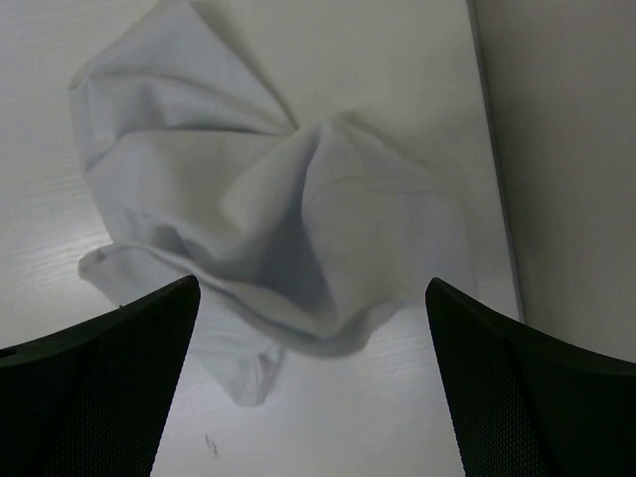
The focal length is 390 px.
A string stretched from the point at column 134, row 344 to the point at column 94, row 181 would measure 170 mm.
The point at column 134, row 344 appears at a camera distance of 100 mm.
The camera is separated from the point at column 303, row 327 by 164 mm.
